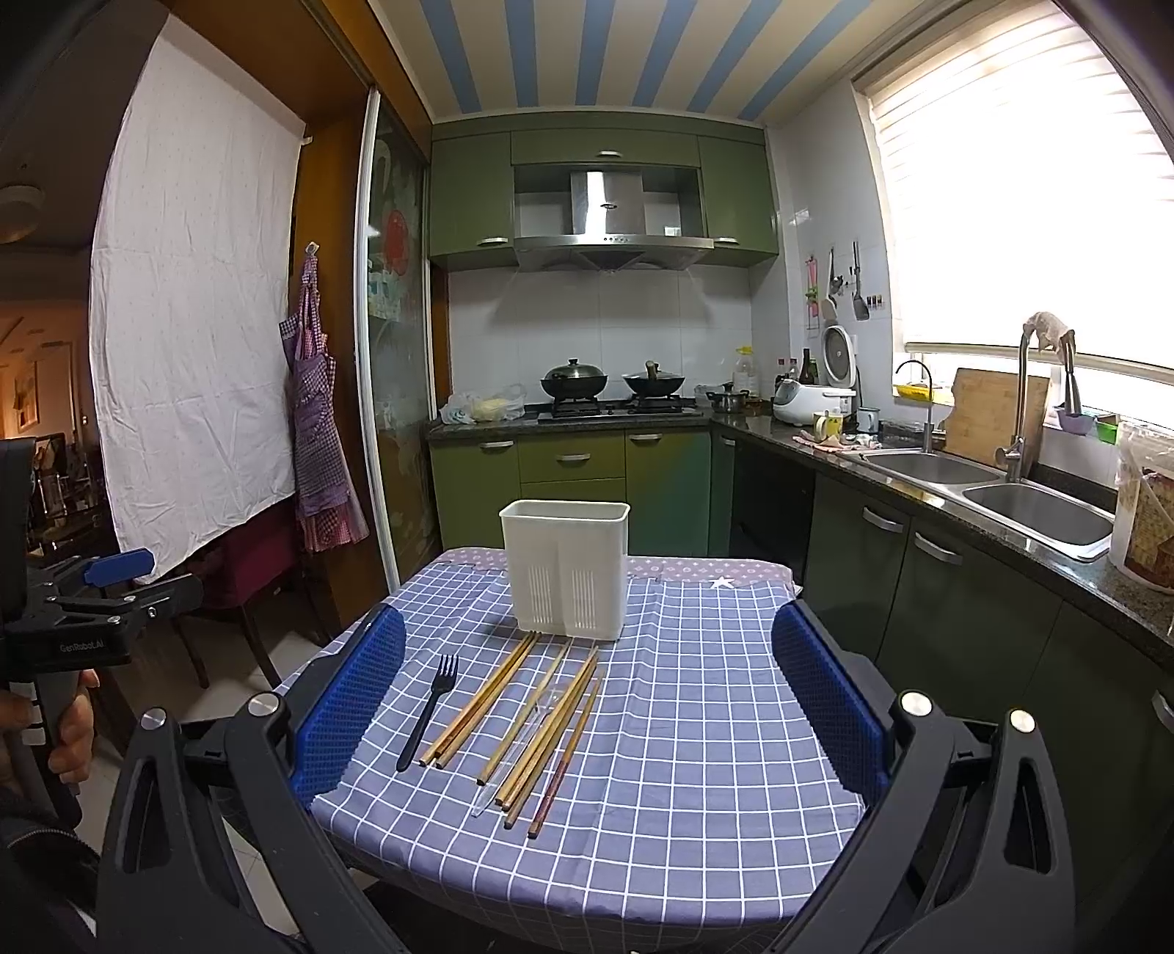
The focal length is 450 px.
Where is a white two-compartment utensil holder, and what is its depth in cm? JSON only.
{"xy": [564, 548], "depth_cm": 50.0}
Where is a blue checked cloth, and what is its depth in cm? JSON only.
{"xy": [703, 813], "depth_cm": 27.2}
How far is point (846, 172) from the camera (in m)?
1.33
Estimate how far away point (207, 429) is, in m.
0.88
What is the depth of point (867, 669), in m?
0.07
